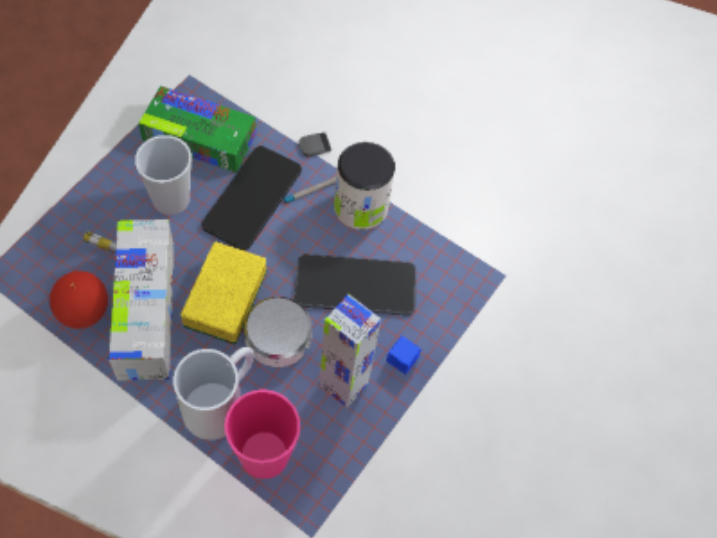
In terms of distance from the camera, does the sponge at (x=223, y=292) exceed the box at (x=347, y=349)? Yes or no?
yes
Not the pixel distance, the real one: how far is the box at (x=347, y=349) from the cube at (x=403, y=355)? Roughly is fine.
roughly 16 centimeters
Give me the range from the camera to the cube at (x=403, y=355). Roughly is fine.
roughly 121 centimeters
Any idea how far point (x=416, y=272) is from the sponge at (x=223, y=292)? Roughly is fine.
roughly 26 centimeters
